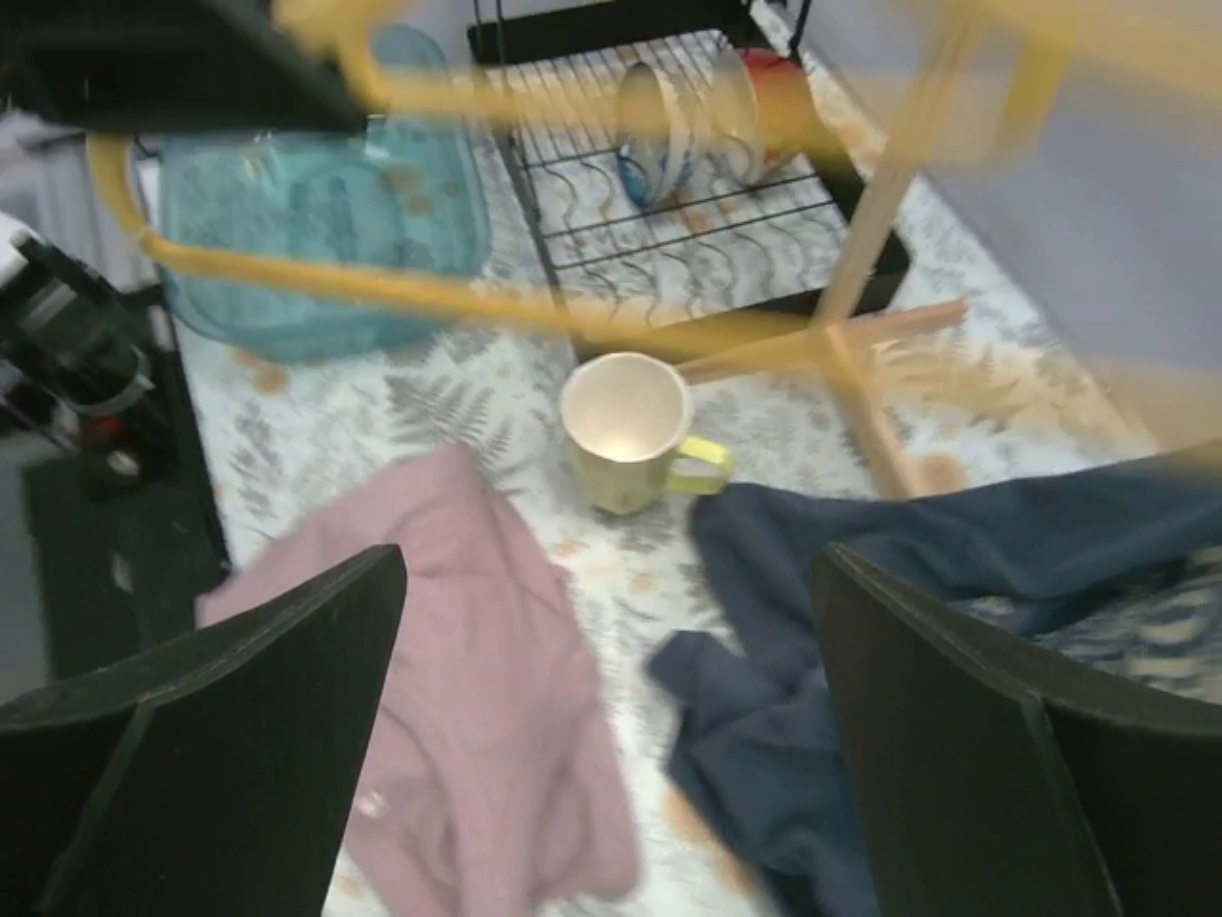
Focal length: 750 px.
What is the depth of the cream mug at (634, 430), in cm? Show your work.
Physical size ≈ 8.2 cm
Opposite edges: (569, 448), (692, 415)
Size in the image = √((692 − 569)² + (448 − 415)²) = 127 px
Distance = focal length × physical size / size in the image = 750 × 8.2 / 127 = 48.4 cm
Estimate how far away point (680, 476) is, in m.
0.52
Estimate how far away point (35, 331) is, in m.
0.48
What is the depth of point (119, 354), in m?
0.56
